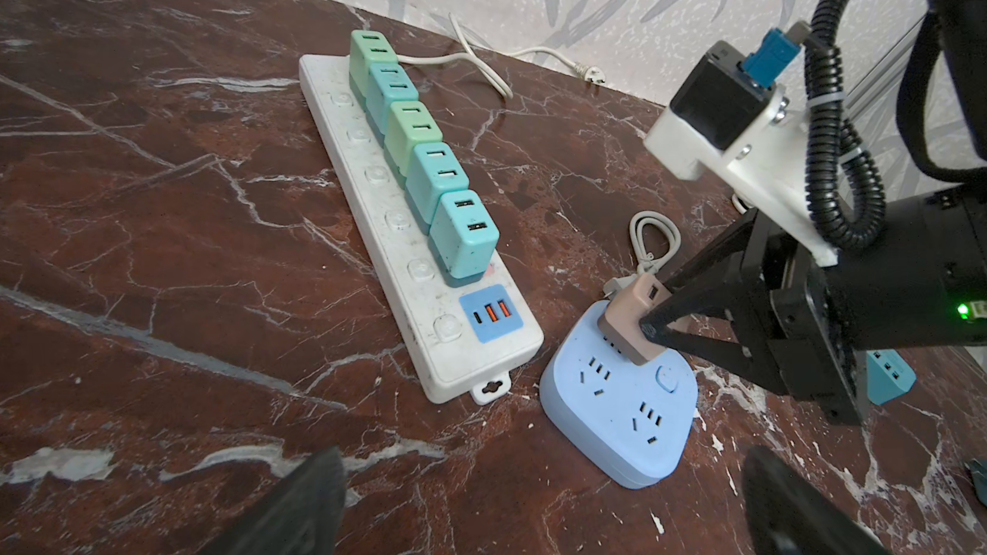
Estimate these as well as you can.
Input: Someone told to hand over the left one of the white power strip at (393, 257) and the block at (636, 321), as seen in this photo, gives the white power strip at (393, 257). Was that wrong?
Output: no
Input: If a tool sweeps the white power strip at (393, 257) rightward in the camera image, does the white power strip at (393, 257) get closer to the block at (636, 321)?
Output: yes
